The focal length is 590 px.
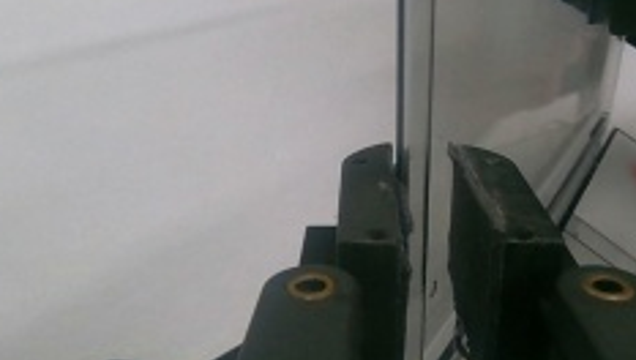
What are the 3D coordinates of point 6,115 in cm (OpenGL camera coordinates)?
(-9.7, 2.0, -19.3)

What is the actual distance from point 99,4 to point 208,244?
0.134 meters

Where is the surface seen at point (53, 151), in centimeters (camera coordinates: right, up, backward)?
(-8.1, 0.9, -18.8)

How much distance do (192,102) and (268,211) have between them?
0.059m

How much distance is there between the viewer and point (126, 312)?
0.155 m

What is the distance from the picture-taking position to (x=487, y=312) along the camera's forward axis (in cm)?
7.9

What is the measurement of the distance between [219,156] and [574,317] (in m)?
0.161

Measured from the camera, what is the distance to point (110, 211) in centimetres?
17.8

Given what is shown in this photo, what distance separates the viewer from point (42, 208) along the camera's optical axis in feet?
0.560

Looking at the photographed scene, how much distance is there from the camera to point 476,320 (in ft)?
0.277

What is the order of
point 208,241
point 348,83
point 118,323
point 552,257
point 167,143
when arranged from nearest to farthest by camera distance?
point 552,257
point 118,323
point 208,241
point 167,143
point 348,83

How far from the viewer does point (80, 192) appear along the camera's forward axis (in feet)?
0.589

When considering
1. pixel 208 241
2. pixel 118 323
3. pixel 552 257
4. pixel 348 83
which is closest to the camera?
pixel 552 257

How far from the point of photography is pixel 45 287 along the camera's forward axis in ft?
0.502

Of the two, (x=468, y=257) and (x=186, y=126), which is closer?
(x=468, y=257)

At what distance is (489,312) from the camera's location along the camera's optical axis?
0.079 metres

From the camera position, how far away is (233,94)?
24.2 cm

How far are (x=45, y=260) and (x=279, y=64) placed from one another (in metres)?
0.145

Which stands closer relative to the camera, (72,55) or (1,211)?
(1,211)

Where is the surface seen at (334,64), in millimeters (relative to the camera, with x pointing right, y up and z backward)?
(9, 56, -288)

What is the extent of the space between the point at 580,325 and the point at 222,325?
0.114 metres

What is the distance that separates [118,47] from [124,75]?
0.061ft

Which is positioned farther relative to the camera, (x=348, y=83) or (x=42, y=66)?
(x=348, y=83)
